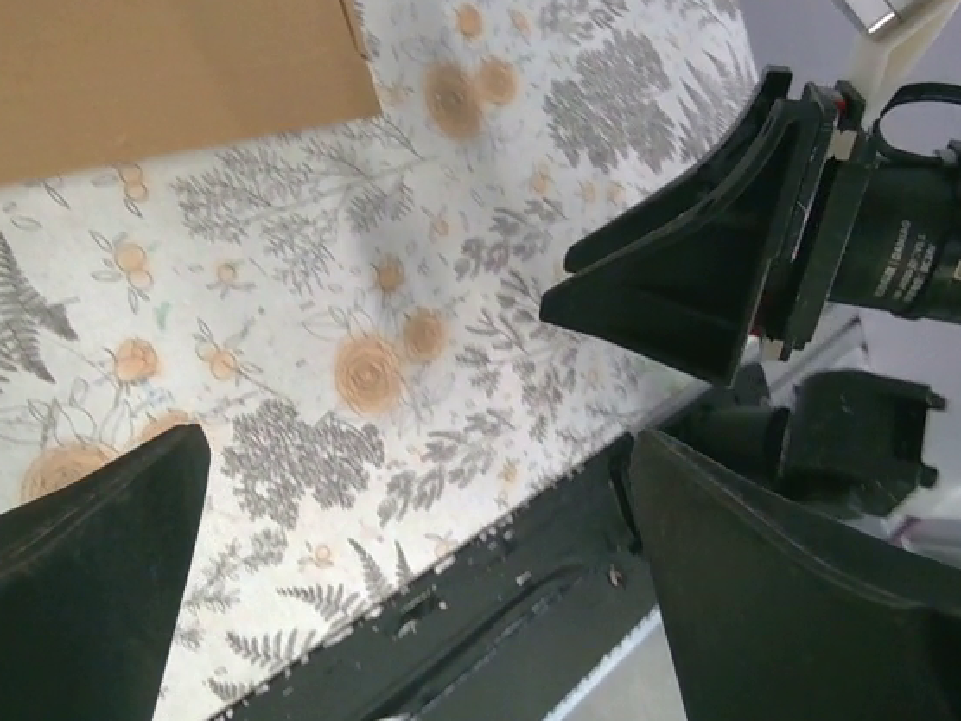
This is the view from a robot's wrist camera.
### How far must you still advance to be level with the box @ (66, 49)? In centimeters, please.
Roughly 18.3 cm.

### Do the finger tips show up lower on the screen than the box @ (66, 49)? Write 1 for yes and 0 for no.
1.

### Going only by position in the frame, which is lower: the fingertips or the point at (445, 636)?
The point at (445, 636).

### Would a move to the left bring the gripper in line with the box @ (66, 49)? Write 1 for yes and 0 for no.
1

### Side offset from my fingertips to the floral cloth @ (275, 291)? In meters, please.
0.074 m to the left.

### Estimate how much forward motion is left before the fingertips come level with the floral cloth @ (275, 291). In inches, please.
Roughly 6.7 in.

